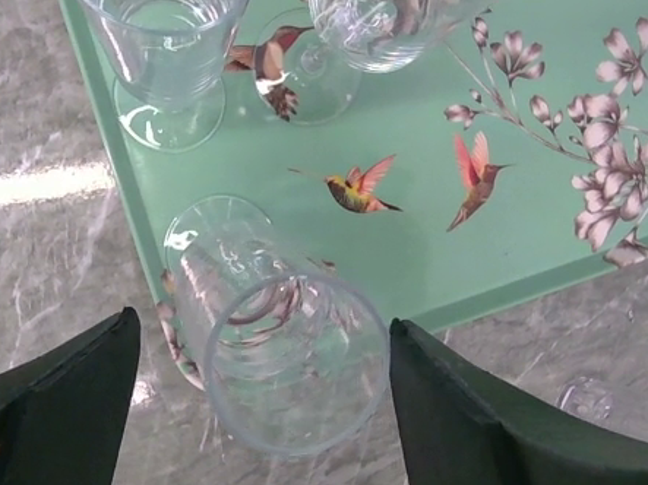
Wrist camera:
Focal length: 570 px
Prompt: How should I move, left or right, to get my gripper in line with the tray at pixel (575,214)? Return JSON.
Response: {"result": "right"}

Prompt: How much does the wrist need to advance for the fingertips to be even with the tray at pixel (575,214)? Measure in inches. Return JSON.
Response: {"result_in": 8.7}

